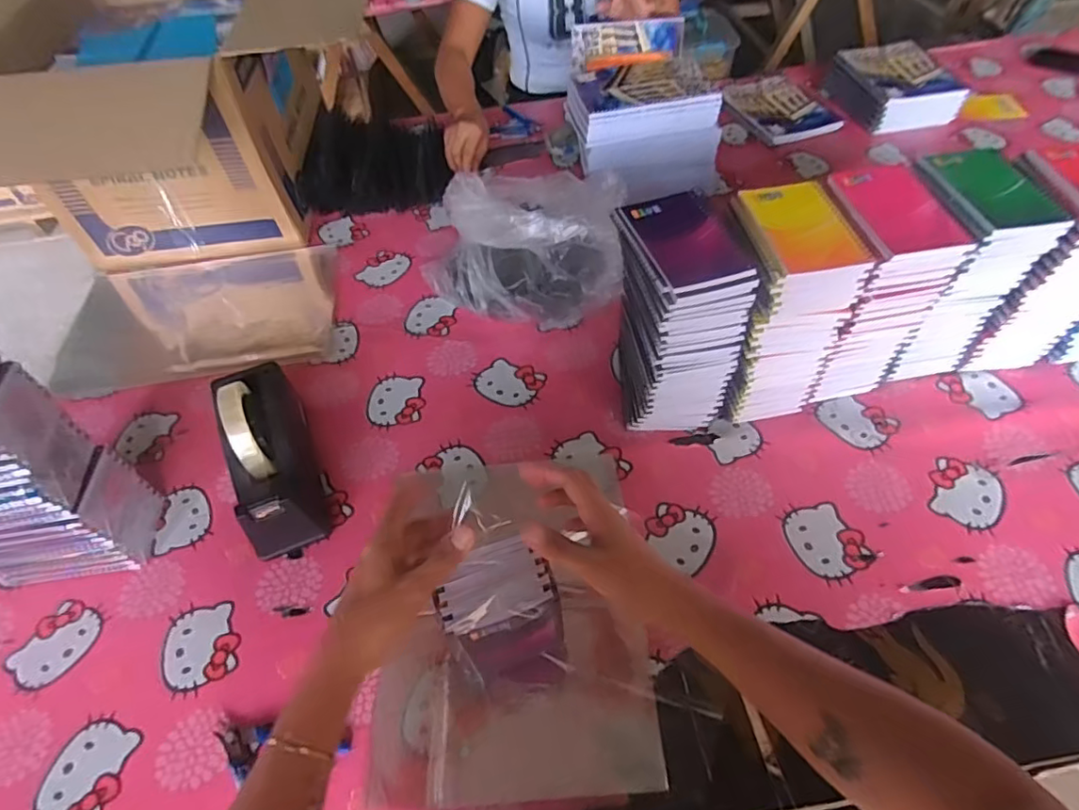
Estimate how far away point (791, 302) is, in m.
0.59
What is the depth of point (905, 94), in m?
1.05
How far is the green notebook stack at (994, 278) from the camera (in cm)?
66.0
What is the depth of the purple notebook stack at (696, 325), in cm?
63.7
